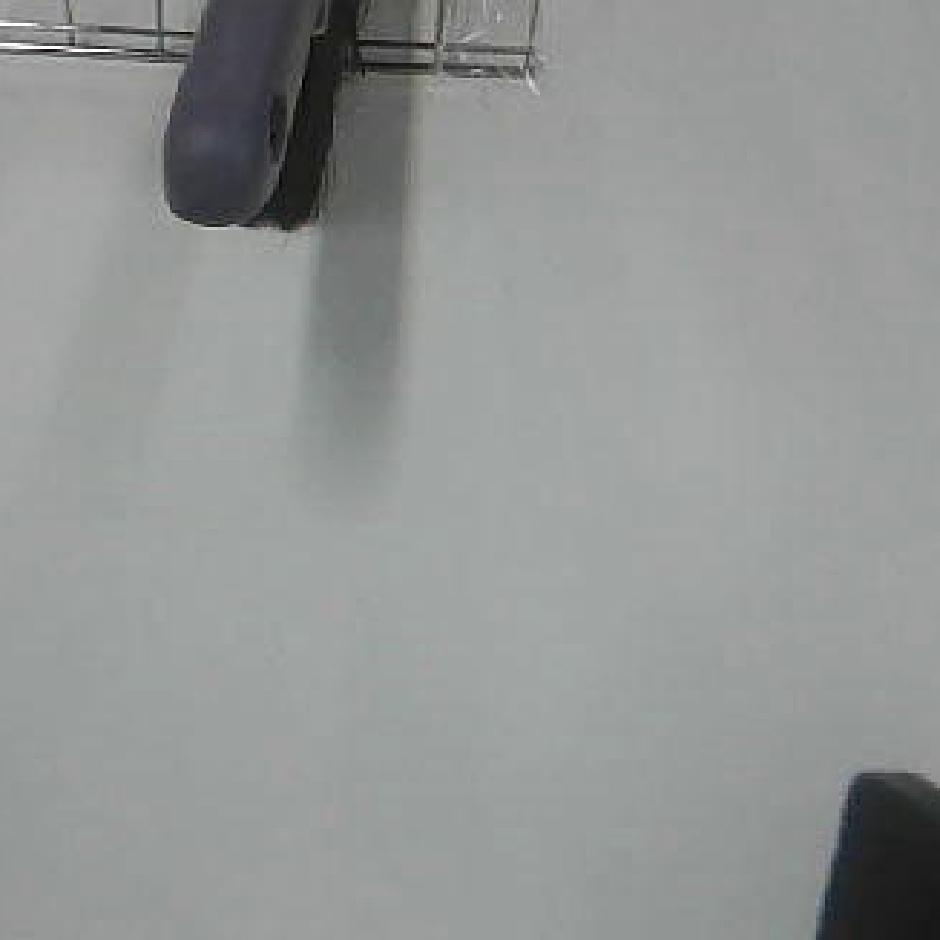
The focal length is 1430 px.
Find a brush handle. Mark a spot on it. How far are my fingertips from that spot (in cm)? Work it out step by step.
Where the fingertips would meet: at (267, 876), depth ≈ 12.0 cm
Brush handle: at (268, 7), depth ≈ 36.0 cm
Ahead = object depth - fingertip depth = 36.0 - 12.0 = 24.0 cm
Right of the fingertips ≈ 0.1 cm
Down from the fingertips ≈ -15.5 cm
Total distance = sqrt(ahead^2 + right^2 + down^2) = sqrt(24.0^2 + 0.1^2 + (-15.5)^2) = 28.6 cm
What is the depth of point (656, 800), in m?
0.375
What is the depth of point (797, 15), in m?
0.595
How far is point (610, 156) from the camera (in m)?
0.539
